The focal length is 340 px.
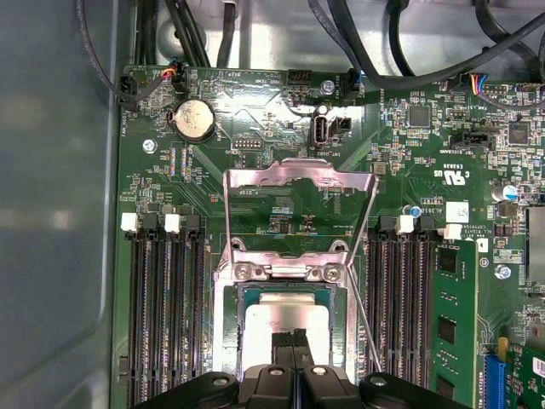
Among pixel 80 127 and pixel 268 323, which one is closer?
pixel 80 127

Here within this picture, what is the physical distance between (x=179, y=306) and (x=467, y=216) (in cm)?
16.4

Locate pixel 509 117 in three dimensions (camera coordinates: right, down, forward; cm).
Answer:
(13.5, -5.1, 18.9)

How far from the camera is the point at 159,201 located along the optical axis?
0.585 ft

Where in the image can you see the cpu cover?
(298, 175)

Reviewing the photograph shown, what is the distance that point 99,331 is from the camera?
165 millimetres

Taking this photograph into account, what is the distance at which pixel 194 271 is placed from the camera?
175mm

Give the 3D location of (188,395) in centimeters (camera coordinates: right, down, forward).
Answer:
(-2.2, 5.1, 9.1)

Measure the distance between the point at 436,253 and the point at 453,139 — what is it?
65 mm

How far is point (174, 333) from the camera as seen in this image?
17.4cm

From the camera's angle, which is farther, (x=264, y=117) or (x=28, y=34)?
(x=264, y=117)

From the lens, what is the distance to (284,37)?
0.198 meters

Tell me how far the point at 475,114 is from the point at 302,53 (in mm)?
104

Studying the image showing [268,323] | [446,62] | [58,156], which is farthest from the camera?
[446,62]

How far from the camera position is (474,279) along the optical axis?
0.499 ft

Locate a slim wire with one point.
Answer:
(364,315)

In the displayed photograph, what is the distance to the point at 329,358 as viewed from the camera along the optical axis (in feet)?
0.576

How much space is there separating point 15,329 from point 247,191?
0.112m

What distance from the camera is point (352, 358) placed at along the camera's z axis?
0.179 metres
